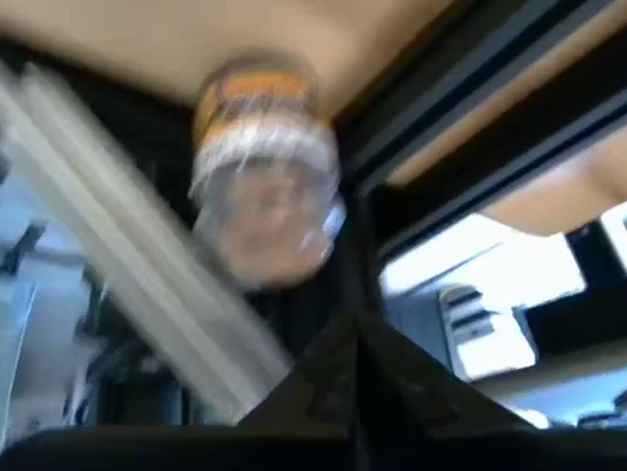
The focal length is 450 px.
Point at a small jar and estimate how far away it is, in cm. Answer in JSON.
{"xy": [274, 210], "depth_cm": 11.5}
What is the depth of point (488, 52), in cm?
12.0
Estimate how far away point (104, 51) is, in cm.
12.2
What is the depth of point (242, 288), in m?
0.130
